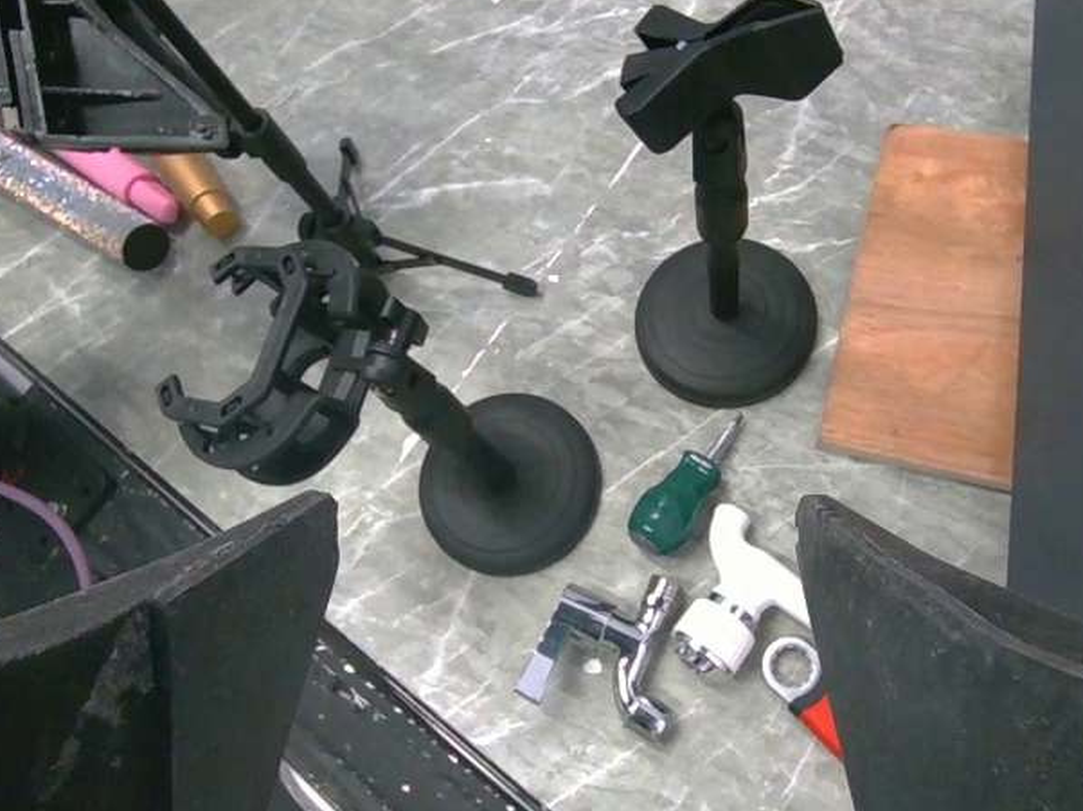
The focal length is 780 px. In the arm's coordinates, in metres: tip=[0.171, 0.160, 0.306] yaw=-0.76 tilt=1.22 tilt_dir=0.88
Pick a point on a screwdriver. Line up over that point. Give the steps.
Screwdriver: pixel (659, 527)
Where the gripper would land: (680, 621)
Error right in the picture ≈ -0.009 m
Error up in the picture ≈ 0.049 m
Picture right, in the arm's axes = (cos(yaw), sin(yaw)) = (cos(-0.76), sin(-0.76)) = (0.725, -0.689)
Picture up, in the arm's axes = (-sin(yaw), cos(yaw)) = (0.689, 0.725)
Move = error right × picture right + error up × picture up = -0.009 × (0.725, -0.689) + 0.049 × (0.689, 0.725) = (0.027, 0.042) m
Goal = tip + move = (0.171, 0.160) + (0.027, 0.042) = (0.198, 0.202) m
Length of the move = √(0.027² + 0.042²) = 0.050 m
Lined up before the move (within 0.02 m)? 0.050 ≥ 0.02, so no
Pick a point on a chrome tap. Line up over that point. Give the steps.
Chrome tap: pixel (590, 623)
Where the gripper would land: (680, 621)
Error right in the picture ≈ -0.047 m
Error up in the picture ≈ 0.000 m
Picture right, in the arm's axes = (cos(yaw), sin(yaw)) = (cos(-0.76), sin(-0.76)) = (0.725, -0.689)
Picture up, in the arm's axes = (-sin(yaw), cos(yaw)) = (0.689, 0.725)
Move = error right × picture right + error up × picture up = -0.047 × (0.725, -0.689) + 0.000 × (0.689, 0.725) = (-0.034, 0.032) m
Goal = tip + move = (0.171, 0.160) + (-0.034, 0.032) = (0.137, 0.192) m
Length of the move = √((-0.034)² + 0.032²) = 0.047 m
Lined up before the move (within 0.02 m)? 0.047 ≥ 0.02, so no
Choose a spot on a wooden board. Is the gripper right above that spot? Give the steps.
Wooden board: pixel (923, 367)
Where the gripper would land: (680, 621)
Error right in the picture ≈ 0.141 m
Error up in the picture ≈ 0.139 m
Picture right, in the arm's axes = (cos(yaw), sin(yaw)) = (cos(-0.76), sin(-0.76)) = (0.725, -0.689)
Picture up, in the arm's axes = (-sin(yaw), cos(yaw)) = (0.689, 0.725)
Move = error right × picture right + error up × picture up = 0.141 × (0.725, -0.689) + 0.139 × (0.689, 0.725) = (0.198, 0.004) m
Goal = tip + move = (0.171, 0.160) + (0.198, 0.004) = (0.369, 0.164) m
Length of the move = √(0.198² + 0.004²) = 0.198 m
Lined up (within 0.02 m)? 0.198 ≥ 0.02, so no
